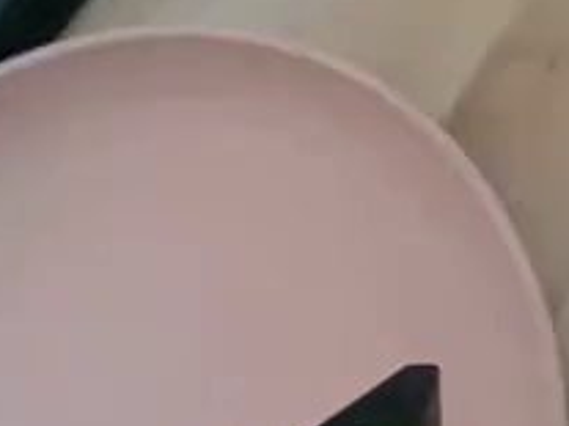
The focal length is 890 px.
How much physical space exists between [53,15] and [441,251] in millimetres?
134

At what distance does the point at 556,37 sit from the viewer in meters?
0.21

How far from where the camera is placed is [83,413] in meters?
0.22

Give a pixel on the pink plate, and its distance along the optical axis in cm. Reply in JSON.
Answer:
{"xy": [100, 311], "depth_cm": 22.8}

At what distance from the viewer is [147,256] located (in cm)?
22.9

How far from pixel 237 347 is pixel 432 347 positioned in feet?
0.15

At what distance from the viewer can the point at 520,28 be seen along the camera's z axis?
0.21m

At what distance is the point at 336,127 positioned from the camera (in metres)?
0.21

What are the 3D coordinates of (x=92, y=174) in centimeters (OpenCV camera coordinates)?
(-4.5, -0.9, 23.7)

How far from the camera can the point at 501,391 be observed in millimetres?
181

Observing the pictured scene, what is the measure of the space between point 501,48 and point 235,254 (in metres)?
0.08

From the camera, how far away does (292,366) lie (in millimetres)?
203

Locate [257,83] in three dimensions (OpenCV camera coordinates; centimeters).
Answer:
(-0.5, -3.0, 22.0)

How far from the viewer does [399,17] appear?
9.10 inches

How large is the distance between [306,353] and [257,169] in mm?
49
